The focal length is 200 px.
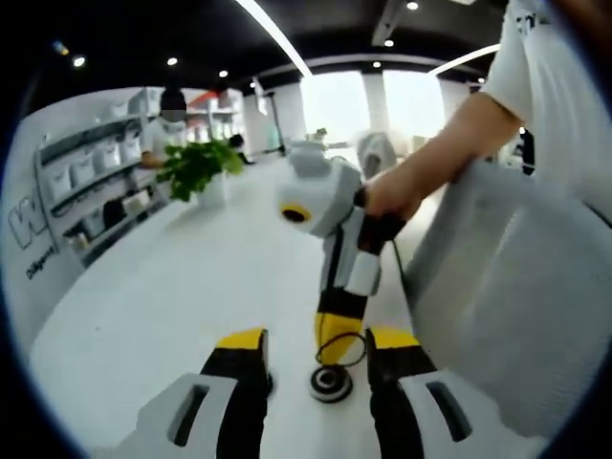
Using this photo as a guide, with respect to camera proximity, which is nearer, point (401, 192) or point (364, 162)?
point (401, 192)

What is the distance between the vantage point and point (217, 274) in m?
0.352

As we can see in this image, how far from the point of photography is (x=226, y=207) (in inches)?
28.43

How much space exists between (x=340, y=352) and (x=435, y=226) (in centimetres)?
19.3

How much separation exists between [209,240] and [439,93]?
18.131ft

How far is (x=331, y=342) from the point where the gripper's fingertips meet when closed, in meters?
0.041

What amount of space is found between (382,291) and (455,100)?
5604 mm

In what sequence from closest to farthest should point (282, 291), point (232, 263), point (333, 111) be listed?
point (282, 291) < point (232, 263) < point (333, 111)

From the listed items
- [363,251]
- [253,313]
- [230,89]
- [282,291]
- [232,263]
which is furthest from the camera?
[230,89]

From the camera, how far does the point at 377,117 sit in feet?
13.367

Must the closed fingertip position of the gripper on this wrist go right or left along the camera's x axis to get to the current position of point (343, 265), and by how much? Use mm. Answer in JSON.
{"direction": "right", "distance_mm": 22}

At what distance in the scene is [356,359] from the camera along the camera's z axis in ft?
0.598

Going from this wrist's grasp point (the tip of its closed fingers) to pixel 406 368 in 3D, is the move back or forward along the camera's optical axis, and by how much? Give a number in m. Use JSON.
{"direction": "back", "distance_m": 0.052}

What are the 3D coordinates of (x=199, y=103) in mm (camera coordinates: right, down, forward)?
(-1966, -2282, 2595)

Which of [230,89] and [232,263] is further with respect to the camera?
[230,89]

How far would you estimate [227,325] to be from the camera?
0.244 m

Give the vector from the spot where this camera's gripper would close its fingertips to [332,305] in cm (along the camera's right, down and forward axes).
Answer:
(1.2, -0.3, 3.8)

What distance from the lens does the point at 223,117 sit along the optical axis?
3.243m

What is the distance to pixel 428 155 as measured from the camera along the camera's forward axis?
0.188 m

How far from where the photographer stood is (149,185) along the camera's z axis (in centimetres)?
206.9

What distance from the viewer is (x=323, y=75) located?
3.764m

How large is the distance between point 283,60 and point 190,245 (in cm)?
449.6

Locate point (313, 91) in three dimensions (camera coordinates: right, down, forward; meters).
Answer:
(0.016, -3.435, 4.002)

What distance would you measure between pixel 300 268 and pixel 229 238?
23.8 cm

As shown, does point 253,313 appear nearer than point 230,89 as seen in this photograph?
Yes

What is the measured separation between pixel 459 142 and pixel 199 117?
3655 mm

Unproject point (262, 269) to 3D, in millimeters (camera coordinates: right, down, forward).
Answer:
(-88, 61, 350)
